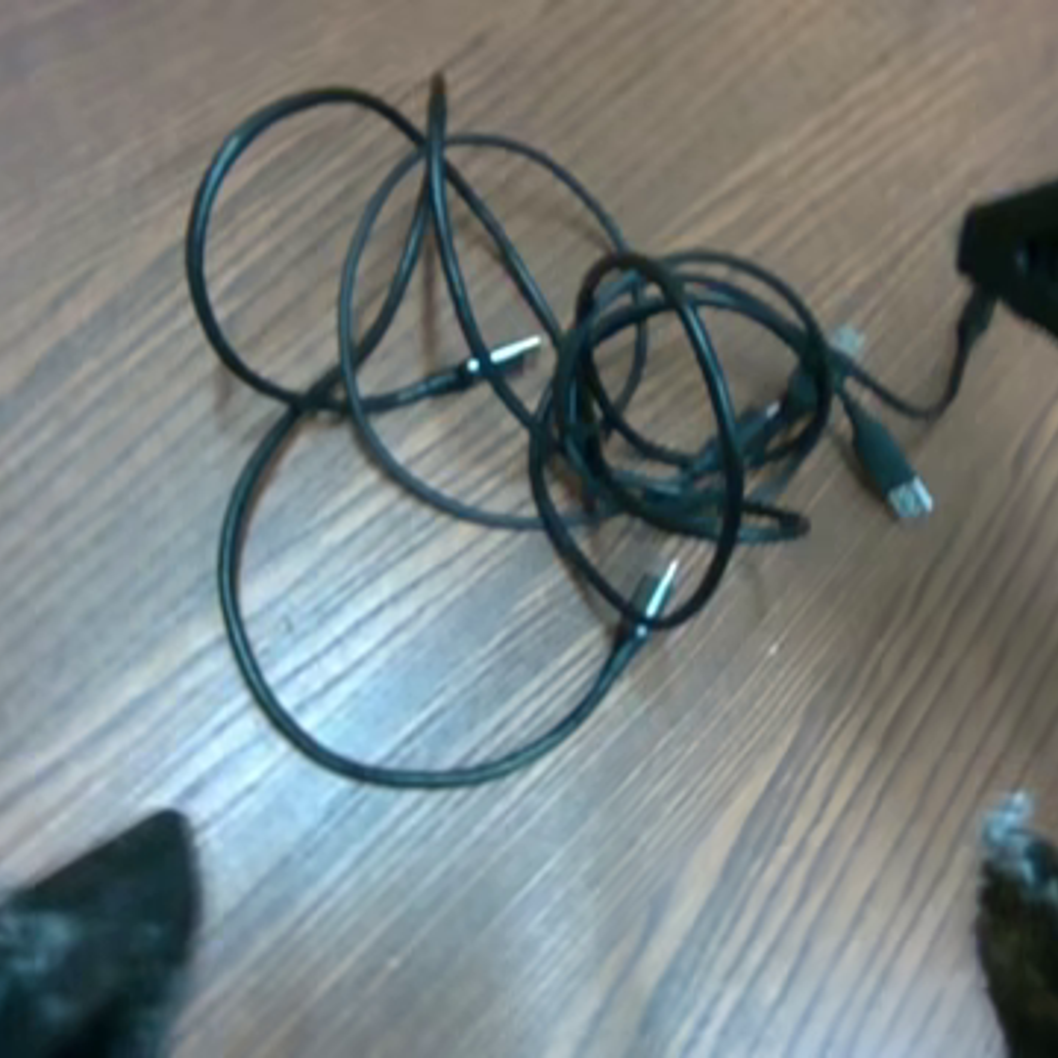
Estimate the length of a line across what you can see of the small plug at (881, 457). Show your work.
Physical size: about 5.0 cm
Opposite edges: (847, 406), (921, 516)
Apparent size = sqrt((921 - 847)^2 + (516 - 406)^2) = 133 px
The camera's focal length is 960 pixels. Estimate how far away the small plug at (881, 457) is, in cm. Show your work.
Depth = focal length * physical size / apparent size = 960 * 5.0 / 133 = 36.1 cm
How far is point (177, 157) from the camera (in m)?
0.349
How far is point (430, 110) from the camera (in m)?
0.367
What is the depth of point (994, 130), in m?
0.455
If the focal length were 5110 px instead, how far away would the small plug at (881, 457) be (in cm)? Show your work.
Depth = focal length * physical size / apparent size = 5110 * 5.0 / 133 = 192.1 cm
